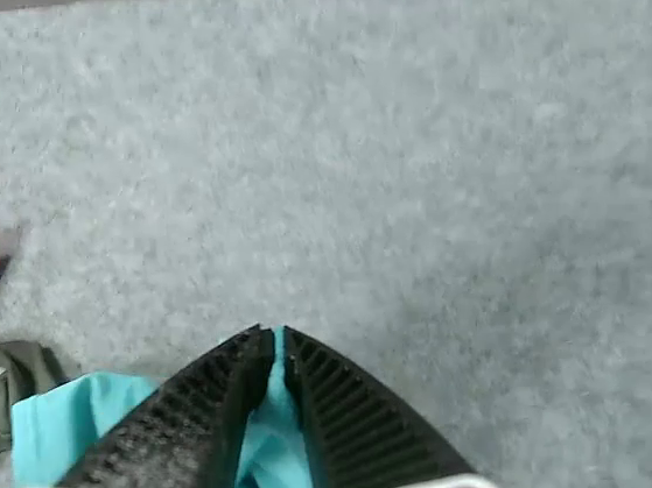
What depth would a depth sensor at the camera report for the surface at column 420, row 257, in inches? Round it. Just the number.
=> 13
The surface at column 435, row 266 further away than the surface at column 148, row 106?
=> no
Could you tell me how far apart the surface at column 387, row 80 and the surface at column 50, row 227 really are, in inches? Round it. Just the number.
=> 11
